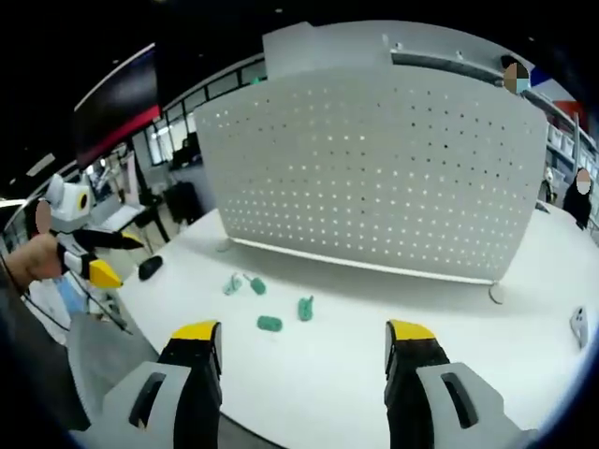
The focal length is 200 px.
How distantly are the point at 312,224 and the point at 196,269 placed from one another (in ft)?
1.037

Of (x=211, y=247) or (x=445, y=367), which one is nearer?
(x=445, y=367)

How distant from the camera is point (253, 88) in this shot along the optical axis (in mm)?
279

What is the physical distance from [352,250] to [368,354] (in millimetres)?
207

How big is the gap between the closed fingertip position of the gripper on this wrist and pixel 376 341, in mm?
200

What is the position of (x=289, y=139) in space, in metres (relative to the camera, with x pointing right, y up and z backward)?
(-0.023, 0.157, -0.314)

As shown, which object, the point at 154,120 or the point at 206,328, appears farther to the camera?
the point at 154,120

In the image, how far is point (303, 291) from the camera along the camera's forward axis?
1.200 ft

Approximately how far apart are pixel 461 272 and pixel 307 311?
0.319m

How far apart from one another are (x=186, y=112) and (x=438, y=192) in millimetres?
5735

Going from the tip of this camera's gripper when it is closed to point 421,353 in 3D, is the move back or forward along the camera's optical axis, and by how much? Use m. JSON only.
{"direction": "back", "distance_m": 0.070}

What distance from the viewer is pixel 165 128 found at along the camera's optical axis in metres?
4.167

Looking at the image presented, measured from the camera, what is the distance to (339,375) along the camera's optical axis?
221 millimetres

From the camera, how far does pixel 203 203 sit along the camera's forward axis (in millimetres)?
2510

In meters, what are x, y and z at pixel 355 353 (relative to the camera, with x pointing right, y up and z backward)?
(0.077, -0.180, -0.247)

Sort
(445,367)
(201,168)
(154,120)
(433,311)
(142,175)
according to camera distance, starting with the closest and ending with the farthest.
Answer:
(445,367) < (433,311) < (154,120) < (142,175) < (201,168)

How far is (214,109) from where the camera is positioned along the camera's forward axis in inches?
13.01

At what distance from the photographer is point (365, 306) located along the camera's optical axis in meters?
0.318

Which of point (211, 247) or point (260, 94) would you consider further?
point (211, 247)

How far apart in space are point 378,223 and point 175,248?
23.26 inches

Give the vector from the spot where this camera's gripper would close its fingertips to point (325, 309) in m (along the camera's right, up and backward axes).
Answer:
(0.027, -0.080, -0.198)

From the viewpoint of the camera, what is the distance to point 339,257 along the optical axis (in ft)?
1.355

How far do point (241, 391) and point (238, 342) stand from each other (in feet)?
0.291

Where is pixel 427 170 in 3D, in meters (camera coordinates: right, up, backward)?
(0.187, 0.092, -0.247)

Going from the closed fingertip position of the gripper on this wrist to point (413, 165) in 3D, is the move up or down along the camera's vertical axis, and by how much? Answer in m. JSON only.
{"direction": "up", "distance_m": 0.155}

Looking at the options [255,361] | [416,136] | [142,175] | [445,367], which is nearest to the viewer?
[445,367]

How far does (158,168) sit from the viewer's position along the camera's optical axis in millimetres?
3815
